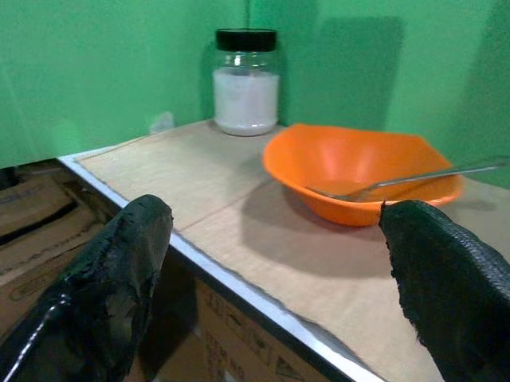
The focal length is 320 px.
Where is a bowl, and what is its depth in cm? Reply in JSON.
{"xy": [358, 172], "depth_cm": 36.1}
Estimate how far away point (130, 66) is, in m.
0.464
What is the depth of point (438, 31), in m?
0.352
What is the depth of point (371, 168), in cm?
35.6
